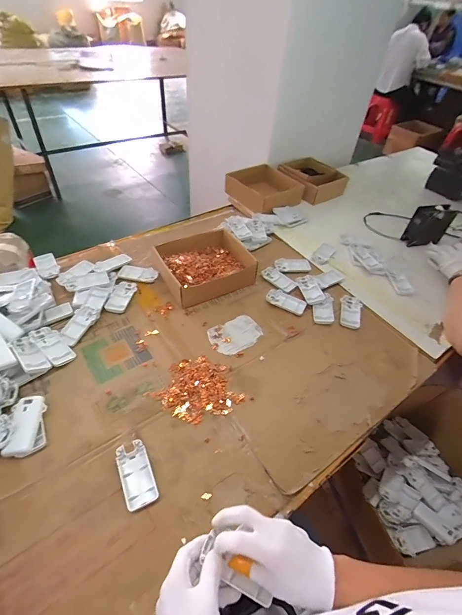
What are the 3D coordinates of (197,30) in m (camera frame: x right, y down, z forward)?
(-0.125, -1.040, 1.170)

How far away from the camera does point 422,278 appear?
797 millimetres

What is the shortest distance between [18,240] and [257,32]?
43.70 inches

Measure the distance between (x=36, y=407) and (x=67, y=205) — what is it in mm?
2137

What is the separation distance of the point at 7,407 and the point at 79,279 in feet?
1.040

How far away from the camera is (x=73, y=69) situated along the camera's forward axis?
189.7cm

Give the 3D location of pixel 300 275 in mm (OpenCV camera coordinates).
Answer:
(181, -82, 809)

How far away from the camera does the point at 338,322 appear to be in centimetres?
71.3

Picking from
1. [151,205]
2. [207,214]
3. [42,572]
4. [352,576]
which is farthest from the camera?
[151,205]

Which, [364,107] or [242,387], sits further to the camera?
[364,107]

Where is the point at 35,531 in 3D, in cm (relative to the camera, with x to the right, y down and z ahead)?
(-27.0, 31.1, 43.2)

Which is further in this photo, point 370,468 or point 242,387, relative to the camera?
point 370,468

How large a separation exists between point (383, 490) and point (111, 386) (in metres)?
0.647

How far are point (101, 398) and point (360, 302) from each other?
606 millimetres

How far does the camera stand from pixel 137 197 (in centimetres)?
233.5

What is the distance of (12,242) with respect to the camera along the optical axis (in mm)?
1157

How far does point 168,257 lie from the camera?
30.79 inches

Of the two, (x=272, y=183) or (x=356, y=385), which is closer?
(x=356, y=385)

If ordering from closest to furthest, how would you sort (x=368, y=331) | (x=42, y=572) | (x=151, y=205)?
(x=42, y=572)
(x=368, y=331)
(x=151, y=205)

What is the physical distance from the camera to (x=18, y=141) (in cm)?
224.2

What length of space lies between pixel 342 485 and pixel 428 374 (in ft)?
1.015

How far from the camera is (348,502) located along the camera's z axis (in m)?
0.685

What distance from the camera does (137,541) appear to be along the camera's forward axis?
43.4cm
